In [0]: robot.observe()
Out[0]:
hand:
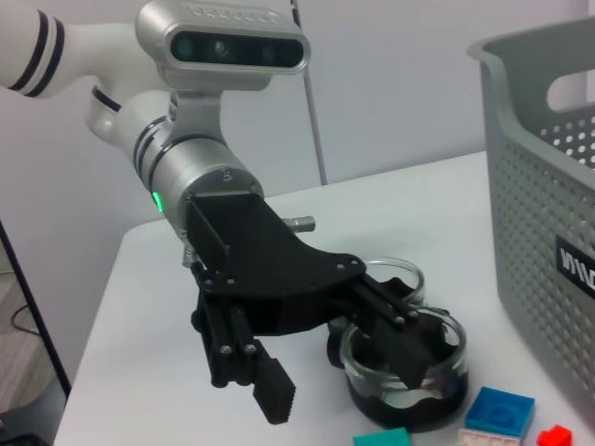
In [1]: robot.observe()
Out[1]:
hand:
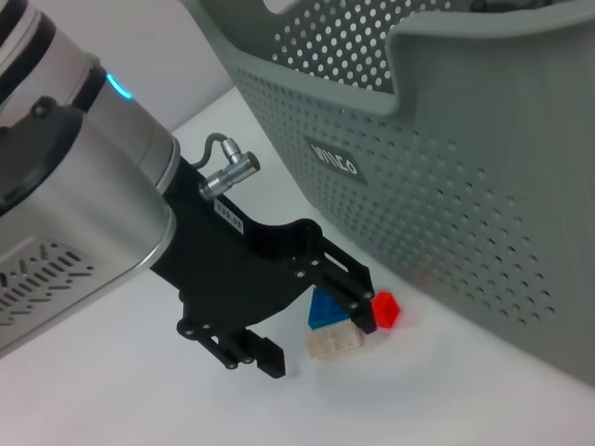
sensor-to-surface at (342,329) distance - 375 mm
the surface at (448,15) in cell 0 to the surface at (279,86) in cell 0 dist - 204 mm
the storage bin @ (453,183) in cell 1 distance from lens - 244 mm
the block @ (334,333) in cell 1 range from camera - 377 mm
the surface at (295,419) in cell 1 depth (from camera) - 354 mm
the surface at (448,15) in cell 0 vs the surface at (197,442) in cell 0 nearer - The surface at (197,442) in cell 0
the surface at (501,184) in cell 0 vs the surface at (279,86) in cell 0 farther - The surface at (279,86) in cell 0
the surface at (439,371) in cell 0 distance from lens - 362 mm
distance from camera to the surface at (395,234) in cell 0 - 607 mm
